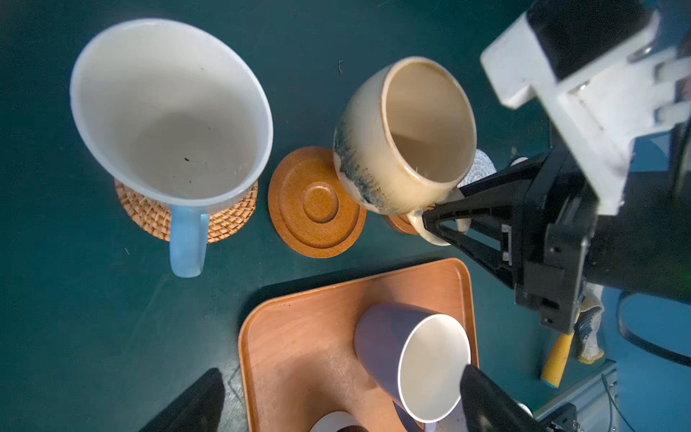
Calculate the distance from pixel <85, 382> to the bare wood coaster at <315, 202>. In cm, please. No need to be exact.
about 22 centimetres

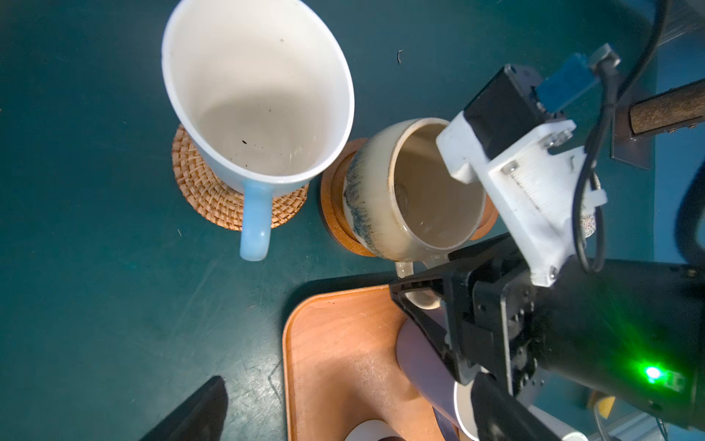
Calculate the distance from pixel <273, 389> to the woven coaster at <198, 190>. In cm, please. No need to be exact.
about 17 centimetres

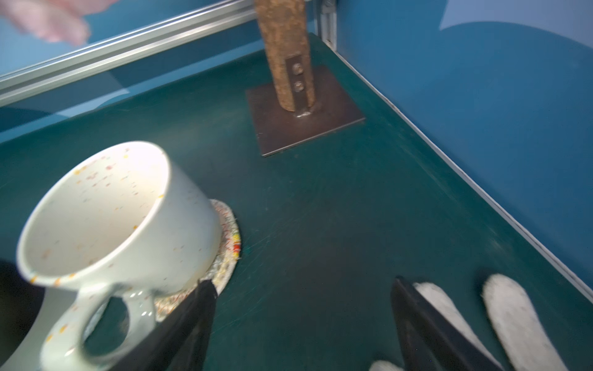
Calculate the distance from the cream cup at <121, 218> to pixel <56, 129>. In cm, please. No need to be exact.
about 38 centimetres

